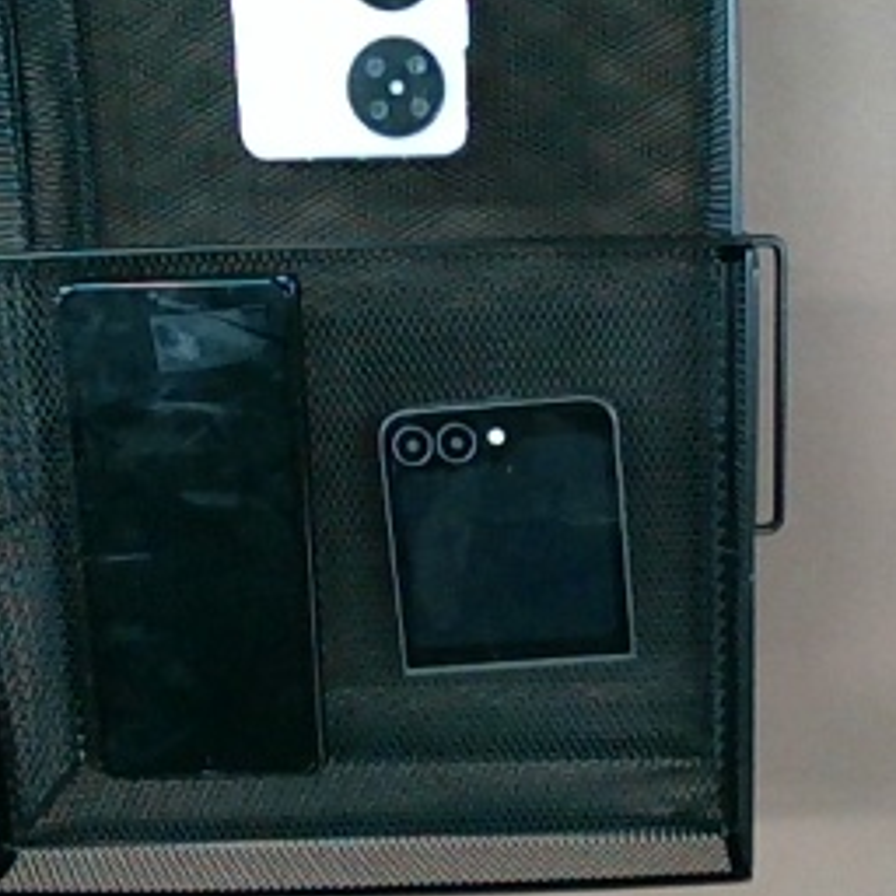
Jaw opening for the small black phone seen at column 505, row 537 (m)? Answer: around 0.070m
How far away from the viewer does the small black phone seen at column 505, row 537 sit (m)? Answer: around 0.408m
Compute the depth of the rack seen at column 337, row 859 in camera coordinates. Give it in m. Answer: around 0.435m
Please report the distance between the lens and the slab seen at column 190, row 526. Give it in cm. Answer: around 41.7cm
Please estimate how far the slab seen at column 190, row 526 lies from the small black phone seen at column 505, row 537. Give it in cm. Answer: around 9.8cm
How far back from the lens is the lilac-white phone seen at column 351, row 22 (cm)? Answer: around 43.4cm
